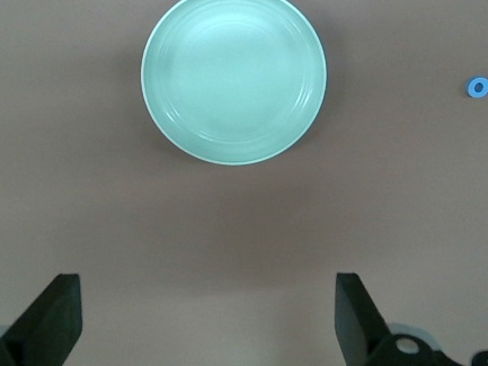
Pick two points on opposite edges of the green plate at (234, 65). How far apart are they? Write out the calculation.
Physical size ≈ 19.8 cm
Edge pixels: (141, 75), (325, 75)
Size in pixels = 325 - 141 = 184 px
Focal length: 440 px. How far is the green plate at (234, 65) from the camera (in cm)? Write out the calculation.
Depth = focal length × physical size / size in pixels = 440 × 19.8 / 184 = 47.3 cm
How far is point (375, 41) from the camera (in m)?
0.486
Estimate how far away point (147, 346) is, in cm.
61.6
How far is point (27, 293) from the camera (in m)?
0.583
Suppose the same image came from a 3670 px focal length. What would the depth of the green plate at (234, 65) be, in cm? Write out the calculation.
Depth = focal length × physical size / size in pixels = 3670 × 19.8 / 184 = 394.9 cm
